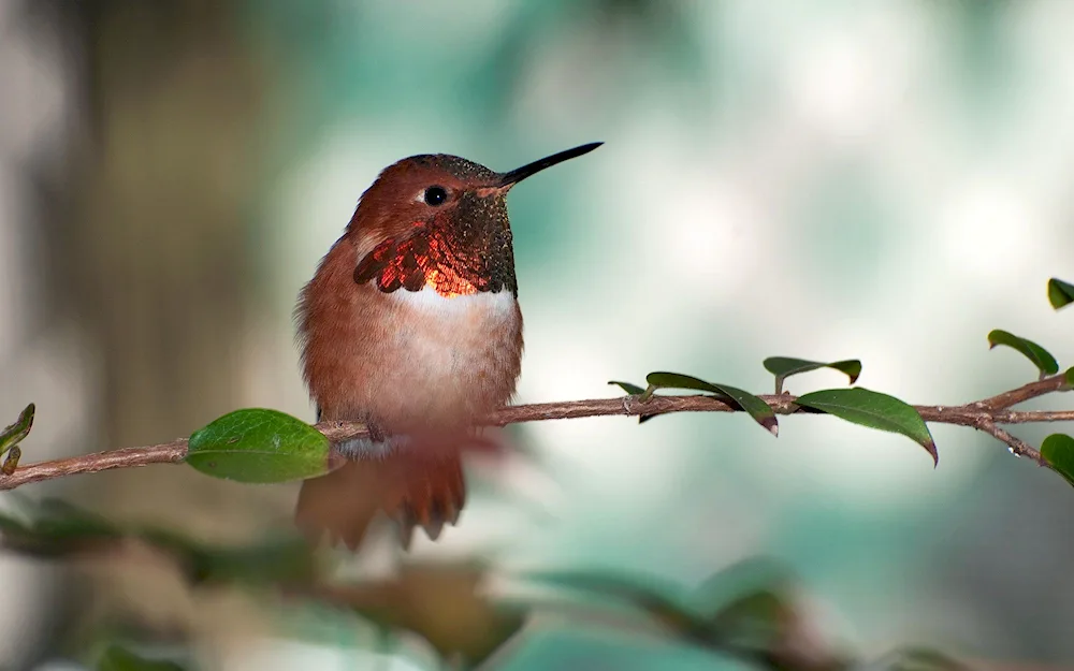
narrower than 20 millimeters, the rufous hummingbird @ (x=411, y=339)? no
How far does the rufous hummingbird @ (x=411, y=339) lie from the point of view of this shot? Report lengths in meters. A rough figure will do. 0.23 meters
